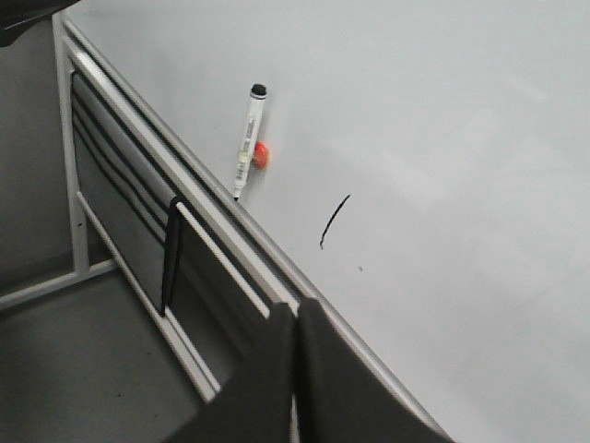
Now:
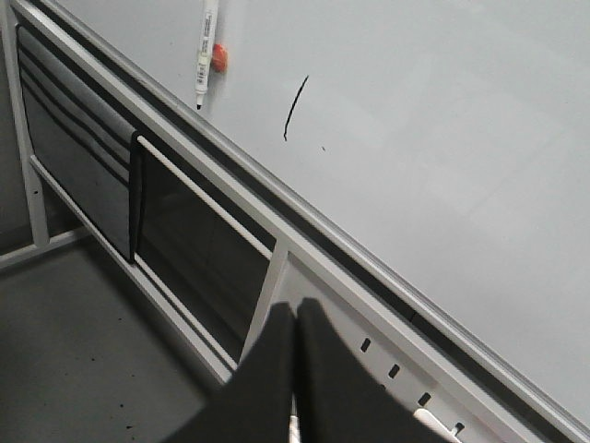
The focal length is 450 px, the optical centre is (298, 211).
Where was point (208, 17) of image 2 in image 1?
[252, 122]
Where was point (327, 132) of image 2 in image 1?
[366, 253]
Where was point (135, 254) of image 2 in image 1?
[166, 307]
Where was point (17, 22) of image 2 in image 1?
[73, 69]
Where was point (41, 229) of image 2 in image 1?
[82, 258]
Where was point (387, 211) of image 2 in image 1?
[426, 351]
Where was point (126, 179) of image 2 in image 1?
[163, 239]
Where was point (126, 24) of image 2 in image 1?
[173, 99]
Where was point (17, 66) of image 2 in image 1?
[70, 108]
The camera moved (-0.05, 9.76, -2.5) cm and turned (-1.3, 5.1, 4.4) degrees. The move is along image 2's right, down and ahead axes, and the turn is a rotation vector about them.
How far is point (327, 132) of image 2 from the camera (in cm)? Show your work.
Match in image 1: (366, 253)
Lens distortion: small
Without the rotation = (366, 253) rotated by (1.3, -5.1, -4.4) degrees = (328, 239)
Disparity in y = 239 - 132 = 107 px
Pixels from centre = 239 - 211 = 28 px
Depth = (focal length · move down - pixels from centre · move ahead) / disparity = (450 · 9.76 - 28 · (-2.5)) / 107 = (4392 - (-70)) / 107 = 4462 / 107 = 41.7 cm
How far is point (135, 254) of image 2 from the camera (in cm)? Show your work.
Match in image 1: (166, 307)
Lens distortion: small
Without the rotation = (166, 307) rotated by (1.3, -5.1, -4.4) degrees = (130, 311)
Disparity in y = 311 - 254 = 57 px
Pixels from centre = 311 - 211 = 100 px
Depth = (focal length · move down - pixels from centre · move ahead) / disparity = (450 · 9.76 - 100 · (-2.5)) / 57 = (4392 - (-250)) / 57 = 4642 / 57 = 81.4 cm
